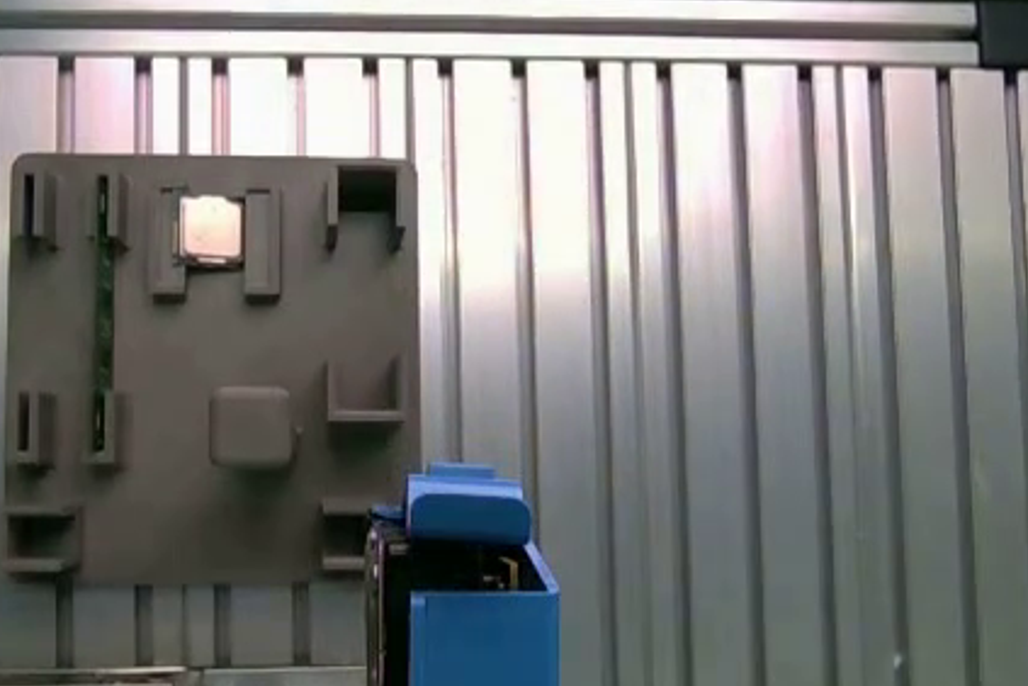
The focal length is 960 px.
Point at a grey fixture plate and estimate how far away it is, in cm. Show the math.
Location: (217, 307)
Edges: (212, 159), (212, 582)
Size in the image = 582 - 159 = 423 px
True size ~ 21.5 cm
Depth = focal length * true size / size in the image = 960 * 21.5 / 423 = 48.8 cm
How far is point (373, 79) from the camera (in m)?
0.51
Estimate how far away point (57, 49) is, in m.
0.50
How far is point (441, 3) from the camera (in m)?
0.51
